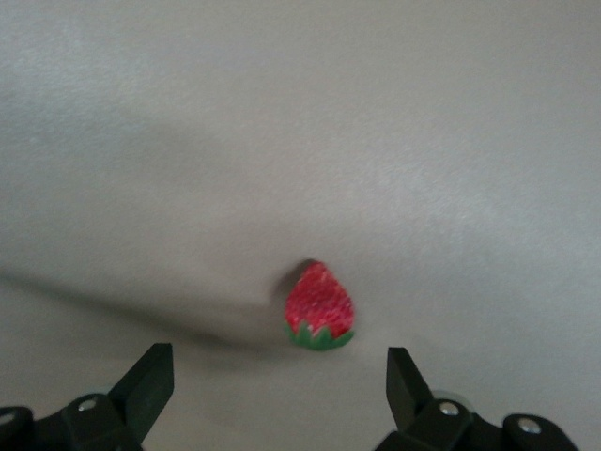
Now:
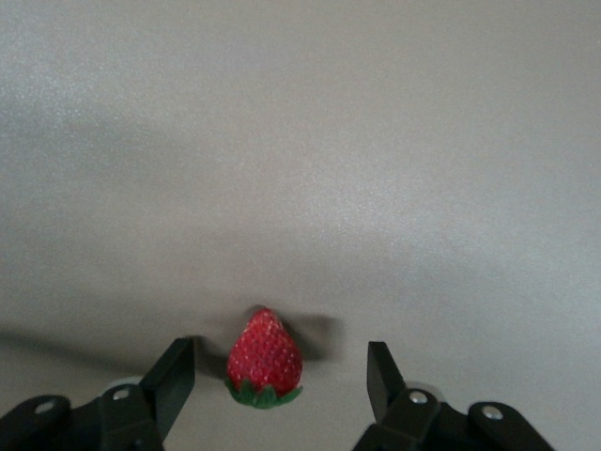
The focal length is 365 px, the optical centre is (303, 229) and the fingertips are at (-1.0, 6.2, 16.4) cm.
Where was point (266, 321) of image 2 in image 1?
[319, 272]
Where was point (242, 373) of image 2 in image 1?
[299, 316]
